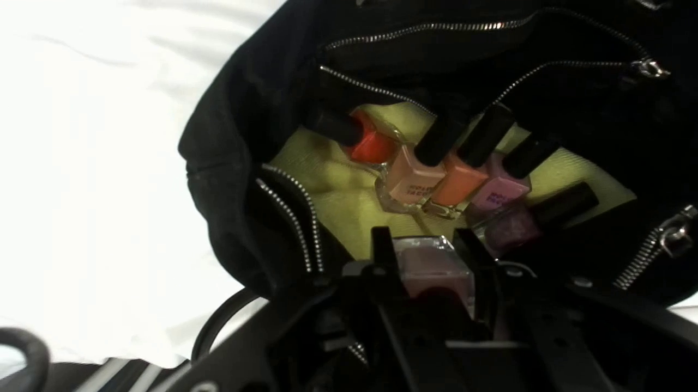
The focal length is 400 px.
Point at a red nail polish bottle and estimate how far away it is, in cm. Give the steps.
Location: (367, 136)
Endpoints: (343, 150), (363, 110)
Size in pixels = √((363 - 343)² + (150 - 110)²) = 45 px
Physical size ≈ 2.9 cm
Distance from the camera = focal length · physical size / size in pixels = 400 · 2.9 / 45 = 25.8 cm
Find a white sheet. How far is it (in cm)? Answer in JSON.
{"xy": [115, 281], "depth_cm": 37.9}
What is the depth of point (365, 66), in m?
0.215
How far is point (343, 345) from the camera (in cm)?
12.1
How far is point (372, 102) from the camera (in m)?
0.234
